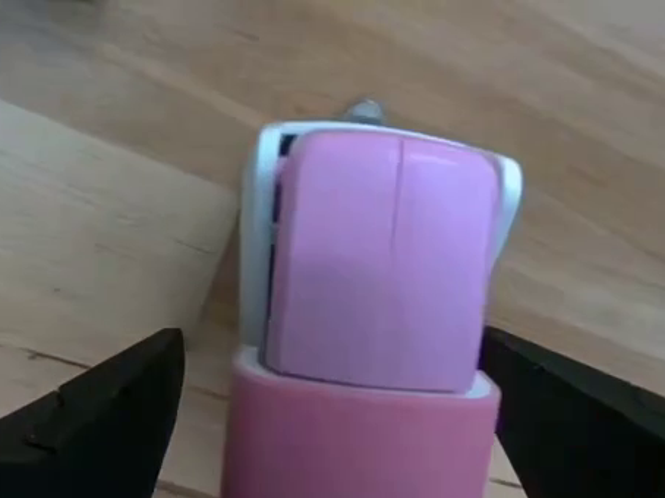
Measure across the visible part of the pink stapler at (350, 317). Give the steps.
Actual size ≈ 3.6 cm
Edge pixels: (242, 310), (483, 327)
Size in the image = sqrt((483 - 242)^2 + (327 - 310)^2) = 242 px
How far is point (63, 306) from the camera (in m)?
0.118
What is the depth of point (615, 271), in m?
0.111
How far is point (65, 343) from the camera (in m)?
0.123
